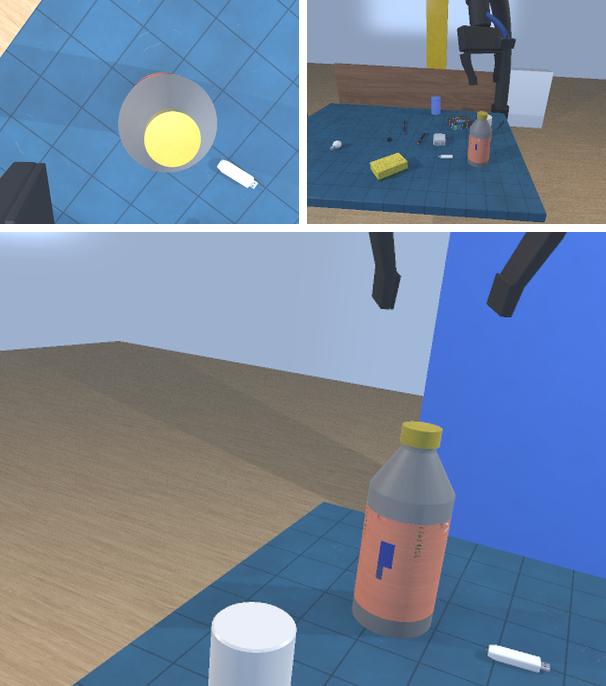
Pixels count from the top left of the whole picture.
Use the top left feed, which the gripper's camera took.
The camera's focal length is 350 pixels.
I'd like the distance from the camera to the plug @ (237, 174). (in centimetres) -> About 35.0 centimetres.
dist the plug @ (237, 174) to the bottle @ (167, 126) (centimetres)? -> Roughly 19.0 centimetres in a straight line.
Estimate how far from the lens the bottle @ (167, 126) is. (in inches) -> I'd estimate 7.3 inches.
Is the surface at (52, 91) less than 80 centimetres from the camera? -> yes
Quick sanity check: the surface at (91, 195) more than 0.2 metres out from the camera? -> yes
